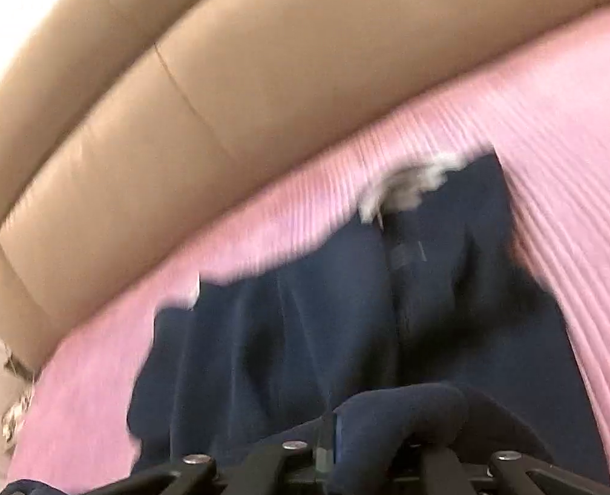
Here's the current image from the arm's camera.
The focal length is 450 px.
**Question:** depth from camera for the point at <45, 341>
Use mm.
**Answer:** 1091 mm

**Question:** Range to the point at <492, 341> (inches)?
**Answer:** 11.2 in

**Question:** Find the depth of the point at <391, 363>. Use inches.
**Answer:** 11.4 in

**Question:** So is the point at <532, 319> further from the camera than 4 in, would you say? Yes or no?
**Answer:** yes

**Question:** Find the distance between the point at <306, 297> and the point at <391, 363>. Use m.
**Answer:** 0.129 m

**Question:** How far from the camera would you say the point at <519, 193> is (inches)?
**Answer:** 15.6 in

